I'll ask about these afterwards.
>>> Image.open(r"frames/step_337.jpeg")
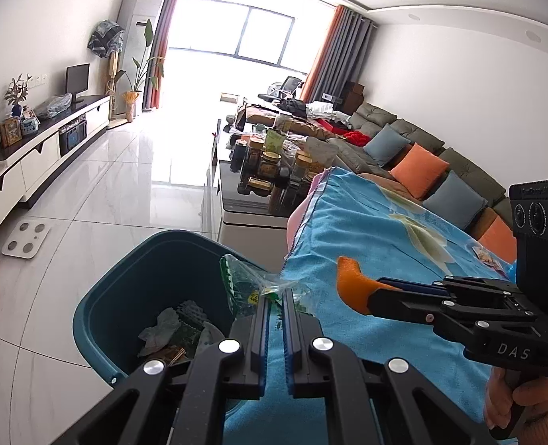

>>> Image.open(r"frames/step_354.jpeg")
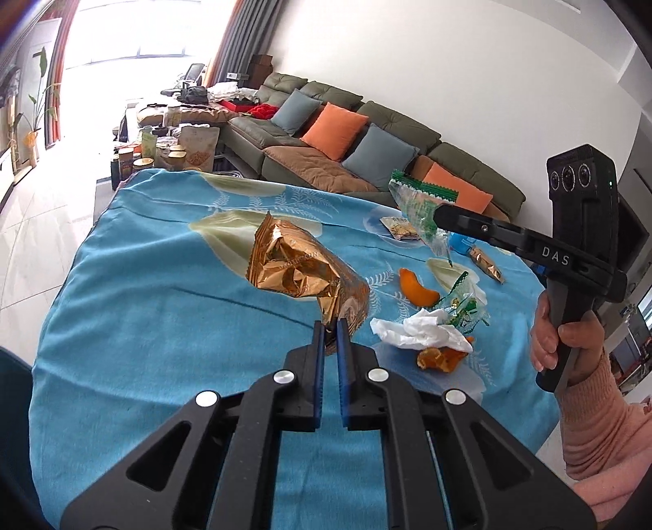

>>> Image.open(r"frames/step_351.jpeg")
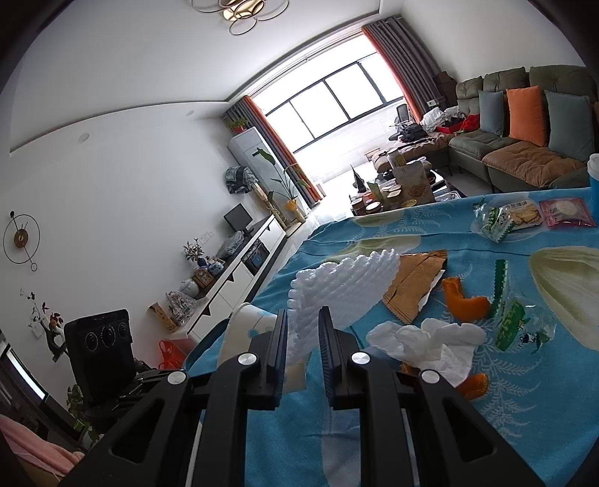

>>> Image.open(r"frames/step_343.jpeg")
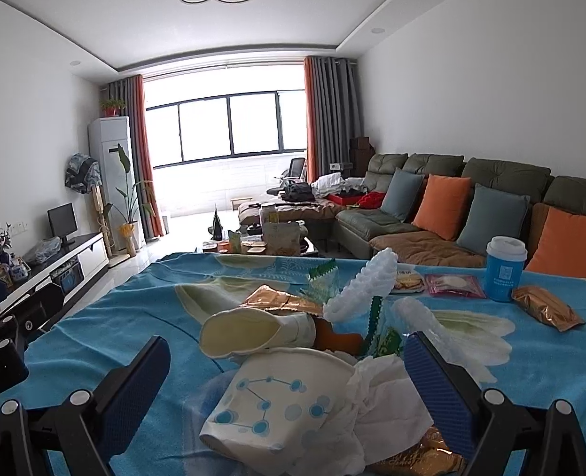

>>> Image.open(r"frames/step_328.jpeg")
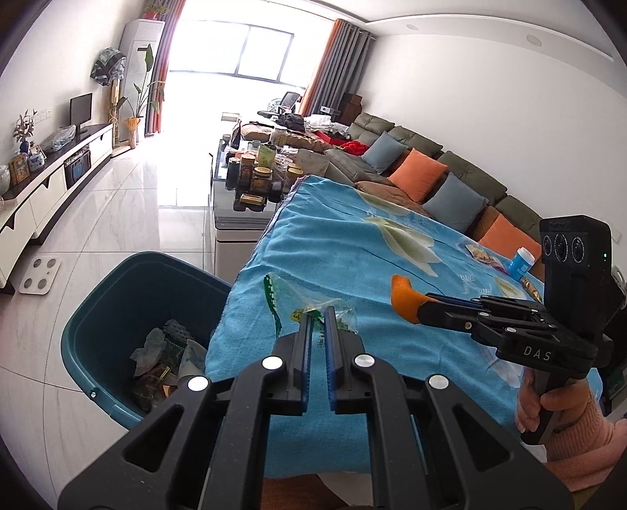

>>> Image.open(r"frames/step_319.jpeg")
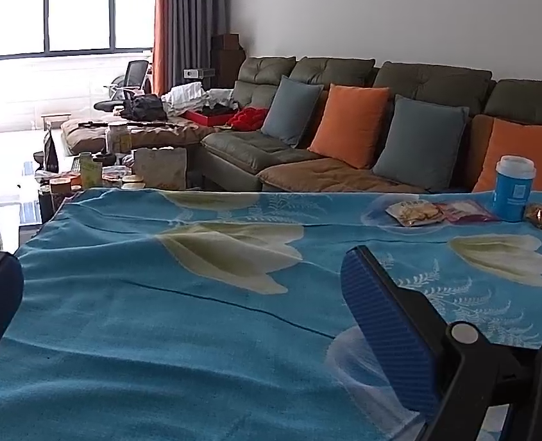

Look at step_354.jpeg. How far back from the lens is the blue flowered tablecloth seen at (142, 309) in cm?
15.4 cm.
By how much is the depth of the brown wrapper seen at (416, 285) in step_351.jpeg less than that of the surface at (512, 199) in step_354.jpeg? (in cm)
104.1 cm.
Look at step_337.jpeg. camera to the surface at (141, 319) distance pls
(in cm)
28.9 cm.
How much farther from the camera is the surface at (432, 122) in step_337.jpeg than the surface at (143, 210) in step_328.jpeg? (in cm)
69.8 cm.
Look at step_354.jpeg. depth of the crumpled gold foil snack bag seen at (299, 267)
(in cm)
13.3 cm.
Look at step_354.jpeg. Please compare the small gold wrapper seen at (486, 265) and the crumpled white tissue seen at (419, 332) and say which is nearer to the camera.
The crumpled white tissue.
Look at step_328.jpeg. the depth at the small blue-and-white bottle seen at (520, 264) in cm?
45.2 cm.
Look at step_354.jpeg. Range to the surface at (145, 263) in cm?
17.8 cm.
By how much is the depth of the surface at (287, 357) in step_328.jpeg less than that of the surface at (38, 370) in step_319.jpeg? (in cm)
11.6 cm.
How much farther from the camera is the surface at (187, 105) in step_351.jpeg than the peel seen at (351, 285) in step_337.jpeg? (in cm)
219.5 cm.
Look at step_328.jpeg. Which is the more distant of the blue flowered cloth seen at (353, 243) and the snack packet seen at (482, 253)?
The snack packet.
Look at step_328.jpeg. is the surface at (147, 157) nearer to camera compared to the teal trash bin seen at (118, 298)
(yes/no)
No.
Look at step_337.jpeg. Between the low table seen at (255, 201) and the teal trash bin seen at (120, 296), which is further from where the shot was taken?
The low table.
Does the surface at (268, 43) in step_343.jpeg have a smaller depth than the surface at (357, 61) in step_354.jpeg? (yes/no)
No.
